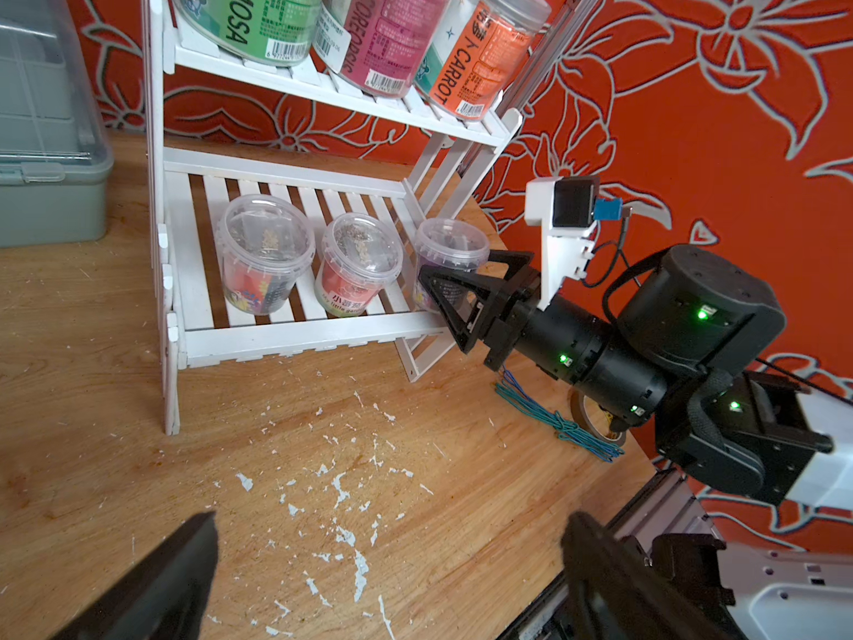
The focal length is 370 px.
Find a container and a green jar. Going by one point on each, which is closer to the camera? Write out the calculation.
Container: pixel (264, 237), depth ≈ 27.3 cm
Green jar: pixel (260, 28), depth ≈ 21.0 cm
Comparison: 21.0 < 27.3
Answer: green jar
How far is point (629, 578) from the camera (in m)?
0.07
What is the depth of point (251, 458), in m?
0.37
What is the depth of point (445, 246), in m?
0.34
